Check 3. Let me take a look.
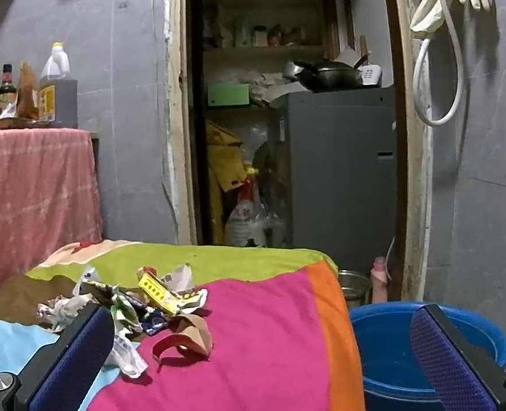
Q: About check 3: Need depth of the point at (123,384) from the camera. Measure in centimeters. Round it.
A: 24
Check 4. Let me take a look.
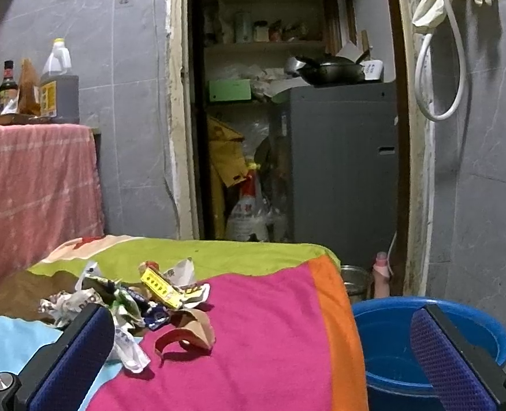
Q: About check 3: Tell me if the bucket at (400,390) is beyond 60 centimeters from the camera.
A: no
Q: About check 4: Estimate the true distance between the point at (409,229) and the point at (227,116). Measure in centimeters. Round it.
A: 134
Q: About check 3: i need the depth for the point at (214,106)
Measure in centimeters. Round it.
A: 201
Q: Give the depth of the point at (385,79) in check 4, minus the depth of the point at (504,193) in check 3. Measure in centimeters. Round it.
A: 79
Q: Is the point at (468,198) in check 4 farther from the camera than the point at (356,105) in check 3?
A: no
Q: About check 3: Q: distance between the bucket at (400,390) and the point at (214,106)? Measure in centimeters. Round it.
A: 190
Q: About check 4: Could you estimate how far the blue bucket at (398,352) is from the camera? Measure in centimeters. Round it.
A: 54
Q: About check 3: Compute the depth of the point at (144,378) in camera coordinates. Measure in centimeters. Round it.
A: 25
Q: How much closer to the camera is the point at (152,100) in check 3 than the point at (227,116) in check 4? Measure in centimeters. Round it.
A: 114
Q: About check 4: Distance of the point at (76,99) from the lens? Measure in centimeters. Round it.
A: 78
